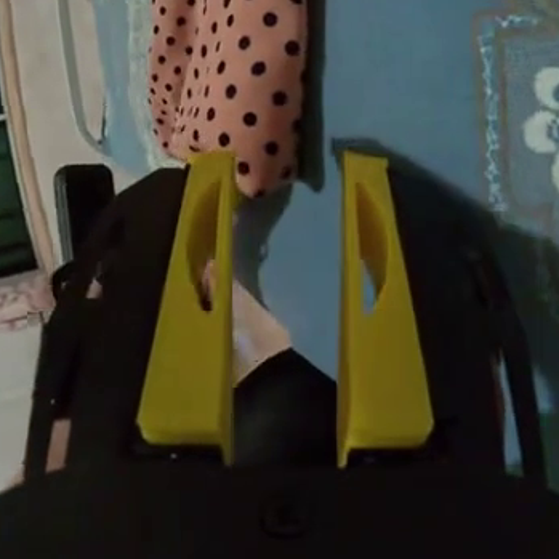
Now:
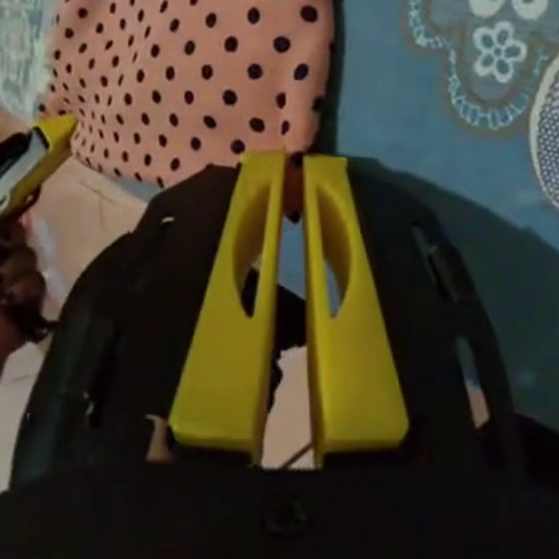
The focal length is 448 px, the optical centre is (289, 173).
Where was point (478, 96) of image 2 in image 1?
out of view
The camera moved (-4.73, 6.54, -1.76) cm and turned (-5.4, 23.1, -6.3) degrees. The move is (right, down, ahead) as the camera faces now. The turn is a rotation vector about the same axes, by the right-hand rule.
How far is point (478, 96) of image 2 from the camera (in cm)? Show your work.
Match in image 1: out of view, so can't triangulate
Depth by eye ~ 17.4 cm
